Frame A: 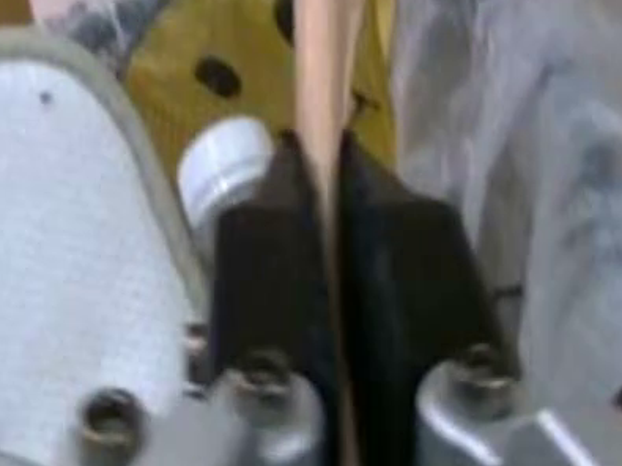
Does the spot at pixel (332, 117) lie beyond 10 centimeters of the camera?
yes

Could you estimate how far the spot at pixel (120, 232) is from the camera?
19.0 centimeters

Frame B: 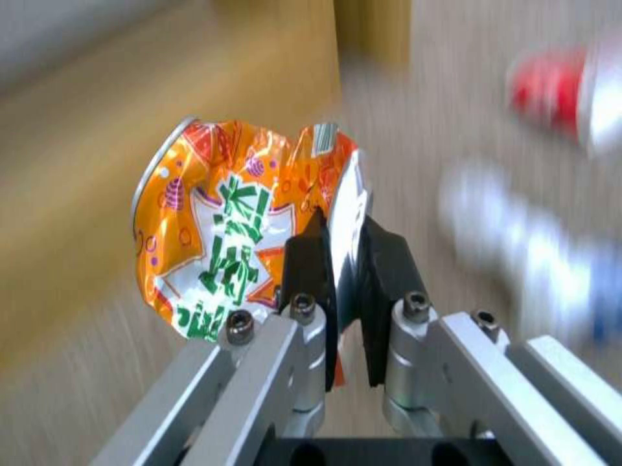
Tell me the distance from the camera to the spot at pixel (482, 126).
42.3 centimeters

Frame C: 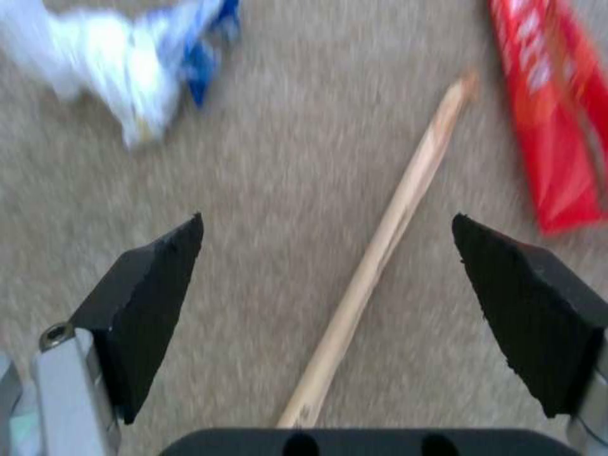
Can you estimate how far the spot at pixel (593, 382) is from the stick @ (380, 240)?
12.0 centimeters

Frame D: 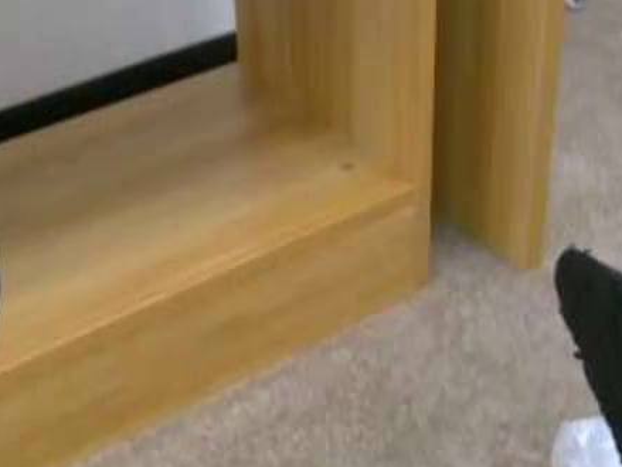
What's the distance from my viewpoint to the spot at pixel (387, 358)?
62.1 centimeters

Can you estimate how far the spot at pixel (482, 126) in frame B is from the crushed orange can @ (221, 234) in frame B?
39.9 centimeters

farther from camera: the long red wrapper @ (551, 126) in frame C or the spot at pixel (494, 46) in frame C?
the spot at pixel (494, 46) in frame C

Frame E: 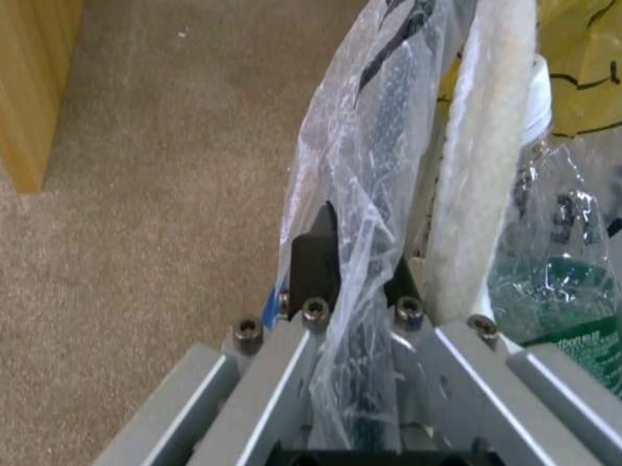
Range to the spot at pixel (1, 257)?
37.6 centimeters

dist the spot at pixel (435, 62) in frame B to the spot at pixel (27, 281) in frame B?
59.1 centimeters

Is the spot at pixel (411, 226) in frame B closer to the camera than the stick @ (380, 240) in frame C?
no

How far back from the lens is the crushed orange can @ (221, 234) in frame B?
15.2 centimeters

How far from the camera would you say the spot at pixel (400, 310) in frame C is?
18.0 centimeters

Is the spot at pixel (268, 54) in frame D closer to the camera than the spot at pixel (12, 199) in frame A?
no

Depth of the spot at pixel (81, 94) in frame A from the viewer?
18.8 centimeters

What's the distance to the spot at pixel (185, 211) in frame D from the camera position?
64.5 centimeters

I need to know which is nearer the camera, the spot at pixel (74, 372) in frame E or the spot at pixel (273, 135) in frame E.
the spot at pixel (74, 372) in frame E

